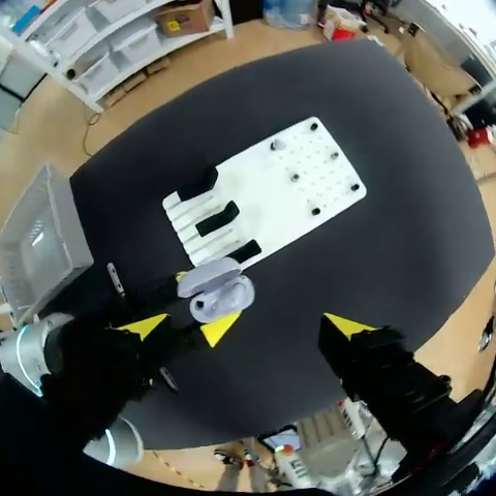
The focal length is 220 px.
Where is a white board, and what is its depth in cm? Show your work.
Location: (277, 186)
Opposite edges: (237, 155), (289, 243)
Size in pixels = √((289 - 237)² + (243 - 155)²) = 102 px
Real size ≈ 15.8 cm
Depth = focal length × real size / size in pixels = 220 × 15.8 / 102 = 34.1 cm
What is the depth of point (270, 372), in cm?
32.3
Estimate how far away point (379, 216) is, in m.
0.324
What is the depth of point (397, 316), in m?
0.319
